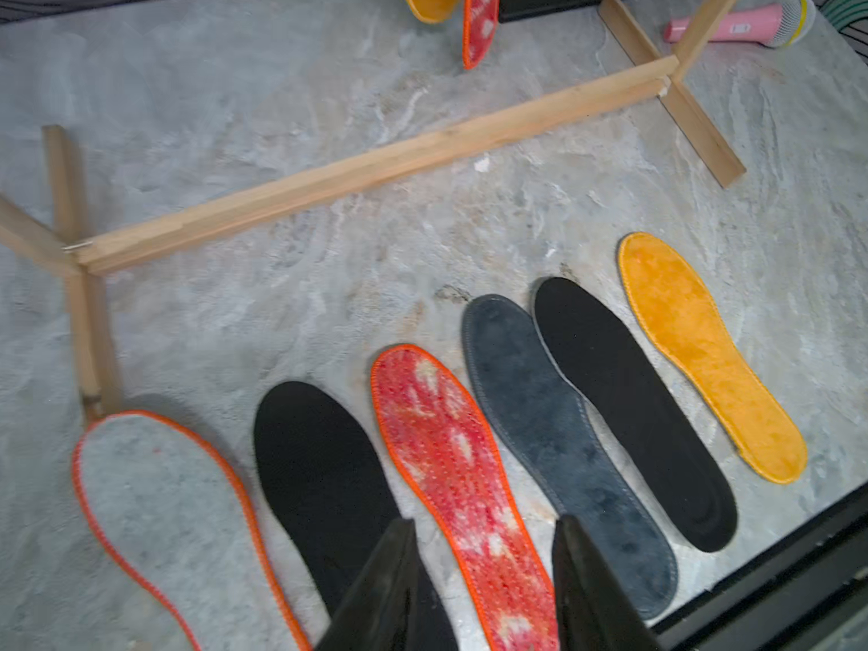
(1) Would pushing the mustard yellow insole near <674, 307> toward the gripper mean moving it leftward in the camera's view? Format: JSON
Solution: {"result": "yes"}
(2) Which side of the red insole near <434, 428>, left or right in the camera view, faces away from the mustard yellow insole near <674, 307>? Format: JSON
Solution: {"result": "left"}
(3) A scan reads the image's pixels row by row starting from the bottom. Which does it reach first, the mustard yellow insole near <674, 307> or the red insole near <434, 428>? Format: JSON
Solution: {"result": "the red insole"}
